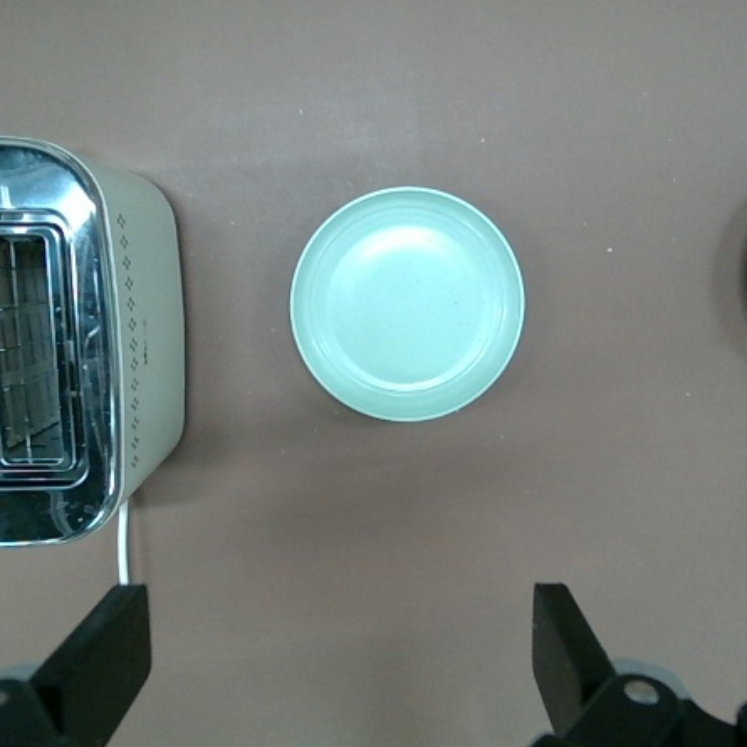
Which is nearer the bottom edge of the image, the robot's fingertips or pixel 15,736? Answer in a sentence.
Pixel 15,736 is closer to the bottom edge than the robot's fingertips.

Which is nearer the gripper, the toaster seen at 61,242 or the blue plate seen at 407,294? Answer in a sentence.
When the blue plate seen at 407,294 and the toaster seen at 61,242 are compared by distance to the fingertips, the closer is the toaster.

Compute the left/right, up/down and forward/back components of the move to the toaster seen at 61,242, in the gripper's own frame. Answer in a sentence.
Measured from the fingertips in the gripper frame, the toaster seen at 61,242 lies 18.0 cm left, 10.7 cm up and 22.5 cm forward.

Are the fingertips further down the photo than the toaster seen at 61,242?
Yes.

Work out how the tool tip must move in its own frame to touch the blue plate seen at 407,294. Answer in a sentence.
The hand-frame displacement from the fingertips to the blue plate seen at 407,294 is 2.9 cm right, 7.6 cm up and 41.3 cm forward.

